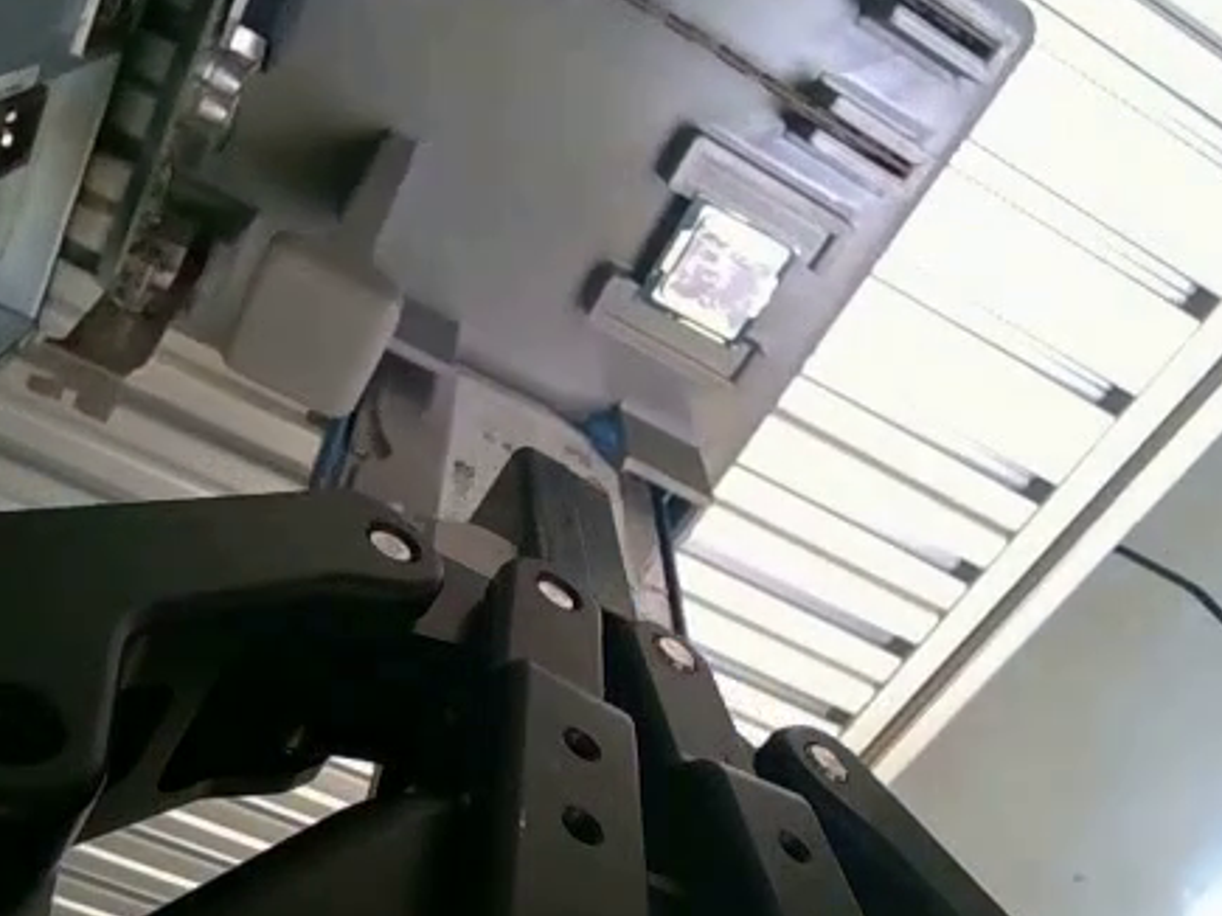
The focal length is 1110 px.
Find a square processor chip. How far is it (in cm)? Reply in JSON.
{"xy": [720, 271], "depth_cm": 33.8}
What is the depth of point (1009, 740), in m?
1.44
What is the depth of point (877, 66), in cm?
31.6
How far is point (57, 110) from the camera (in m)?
0.32
